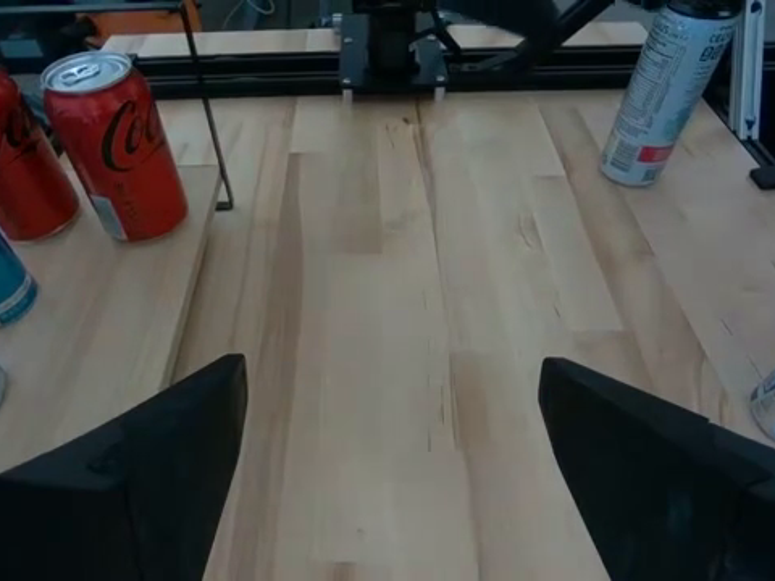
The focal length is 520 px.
What move in the plane perpendicular to the gripper's axis makes the tool tip face the white can near [691, 33] head-on?
Centering the claw on the white can near [691, 33] means moving it 0.240 metres to the right and 0.109 metres up.
What's the depth of the white can near [691, 33] in this frame?
The distance from the camera to the white can near [691, 33] is 0.393 metres.
